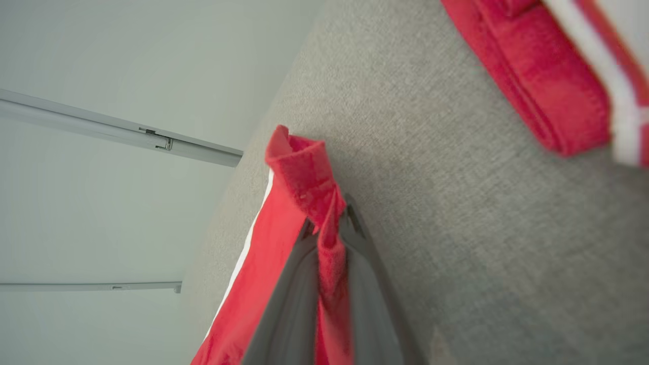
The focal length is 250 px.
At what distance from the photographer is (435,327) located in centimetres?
9.7

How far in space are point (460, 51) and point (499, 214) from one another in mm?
74

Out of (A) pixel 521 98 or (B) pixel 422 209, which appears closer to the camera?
(A) pixel 521 98

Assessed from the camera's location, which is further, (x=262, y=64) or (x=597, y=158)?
(x=262, y=64)

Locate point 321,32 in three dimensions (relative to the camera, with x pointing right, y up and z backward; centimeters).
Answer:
(-0.2, 12.9, -21.5)

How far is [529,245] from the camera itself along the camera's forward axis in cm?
8.1

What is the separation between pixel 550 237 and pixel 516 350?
38 millimetres

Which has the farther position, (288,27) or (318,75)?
(288,27)

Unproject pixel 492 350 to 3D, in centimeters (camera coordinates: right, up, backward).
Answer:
(5.7, -5.8, -8.3)

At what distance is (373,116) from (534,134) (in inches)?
3.15

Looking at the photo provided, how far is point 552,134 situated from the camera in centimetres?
7.3

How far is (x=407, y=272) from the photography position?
11.0cm

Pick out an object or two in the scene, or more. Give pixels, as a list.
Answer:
- red cloth (309, 183)

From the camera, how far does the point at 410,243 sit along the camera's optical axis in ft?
0.37

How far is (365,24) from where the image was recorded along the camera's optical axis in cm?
17.1

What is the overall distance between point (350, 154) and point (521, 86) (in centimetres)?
8.8

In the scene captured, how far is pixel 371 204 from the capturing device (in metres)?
0.13

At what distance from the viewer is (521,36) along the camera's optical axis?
0.262ft
